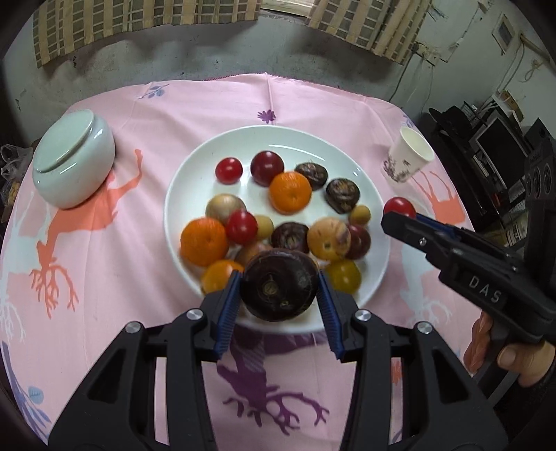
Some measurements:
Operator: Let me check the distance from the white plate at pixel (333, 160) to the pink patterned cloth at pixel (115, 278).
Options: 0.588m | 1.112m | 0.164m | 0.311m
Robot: 0.311m
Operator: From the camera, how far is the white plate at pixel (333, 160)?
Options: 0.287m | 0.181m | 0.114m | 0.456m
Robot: 0.287m
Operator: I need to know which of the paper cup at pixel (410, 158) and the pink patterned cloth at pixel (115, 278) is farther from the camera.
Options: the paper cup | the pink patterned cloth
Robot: the paper cup
